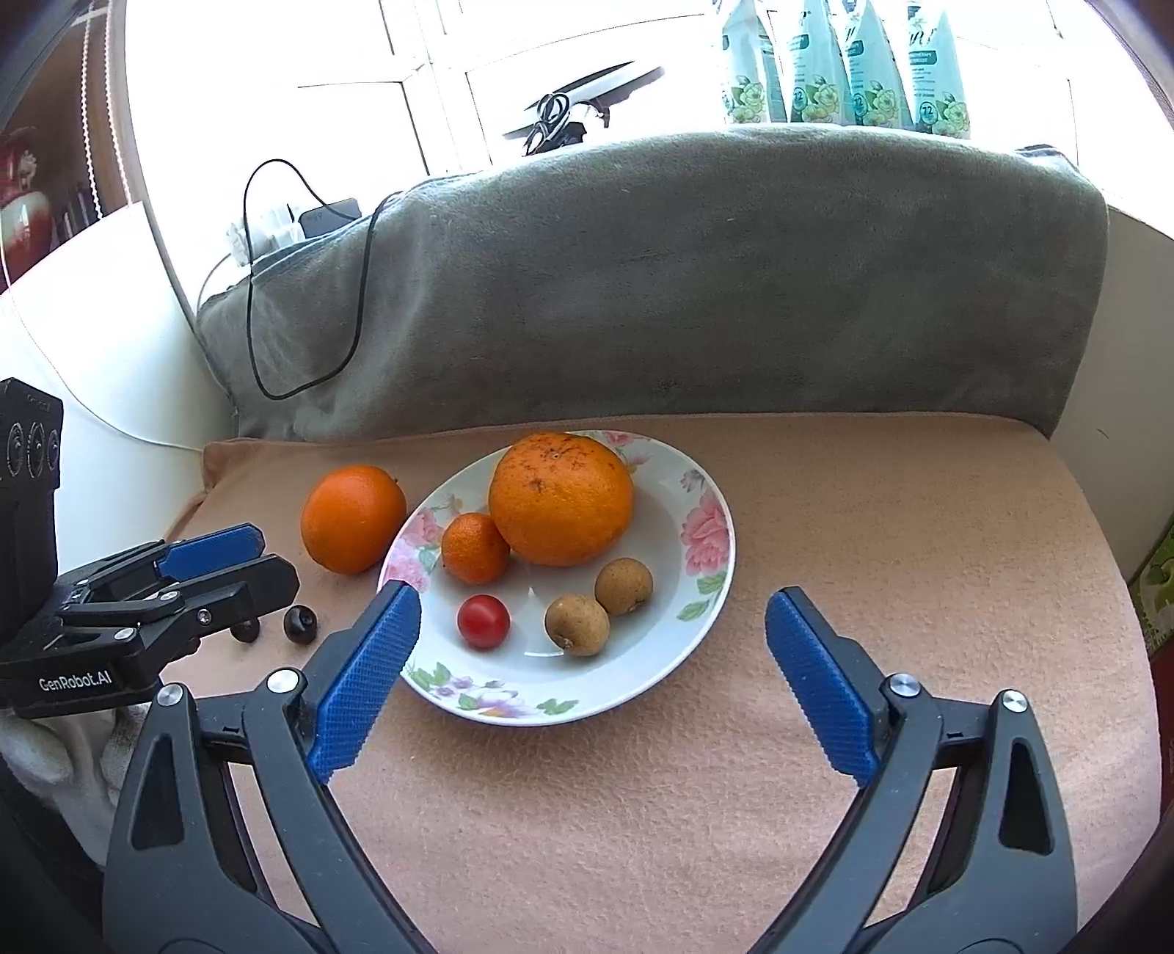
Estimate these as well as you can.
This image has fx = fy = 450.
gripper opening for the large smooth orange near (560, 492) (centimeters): 6.9
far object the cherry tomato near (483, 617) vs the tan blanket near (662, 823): cherry tomato
